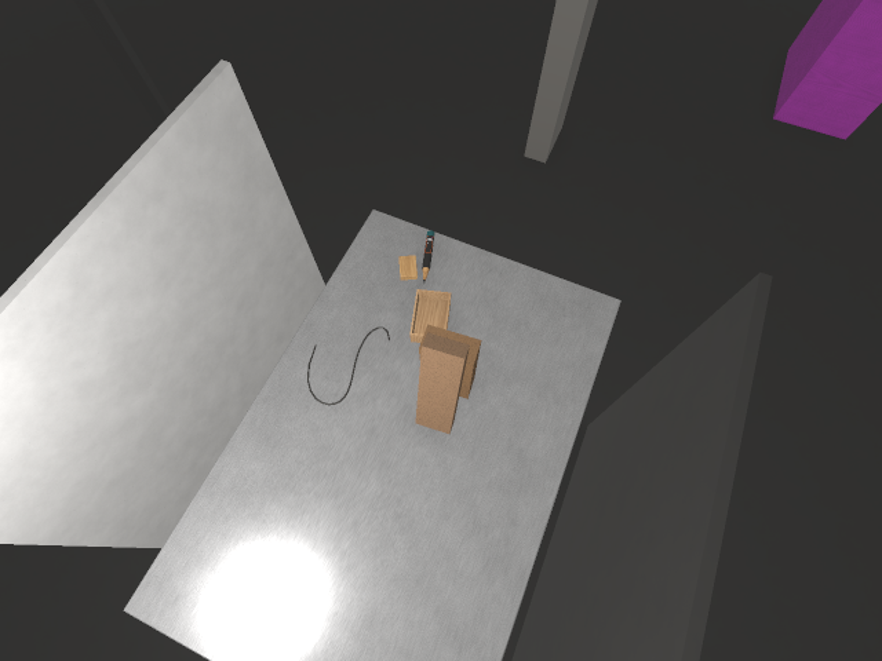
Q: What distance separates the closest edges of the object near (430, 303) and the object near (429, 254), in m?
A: 0.030
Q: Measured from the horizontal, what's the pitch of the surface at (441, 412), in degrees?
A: 75
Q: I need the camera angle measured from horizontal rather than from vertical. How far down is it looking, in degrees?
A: 65
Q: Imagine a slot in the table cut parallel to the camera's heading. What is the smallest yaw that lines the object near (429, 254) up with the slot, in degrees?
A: 6
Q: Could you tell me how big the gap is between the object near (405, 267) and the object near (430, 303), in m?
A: 0.045
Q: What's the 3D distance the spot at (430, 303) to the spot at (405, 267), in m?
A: 0.097
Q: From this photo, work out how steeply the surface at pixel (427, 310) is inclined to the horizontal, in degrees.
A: 0
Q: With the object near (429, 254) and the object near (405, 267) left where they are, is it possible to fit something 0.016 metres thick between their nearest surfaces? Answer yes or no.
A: No
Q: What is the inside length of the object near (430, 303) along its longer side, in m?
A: 0.095
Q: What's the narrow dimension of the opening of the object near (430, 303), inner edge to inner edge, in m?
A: 0.063
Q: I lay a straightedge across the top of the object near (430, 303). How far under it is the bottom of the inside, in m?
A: 0.034
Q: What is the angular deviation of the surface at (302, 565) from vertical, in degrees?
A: 90
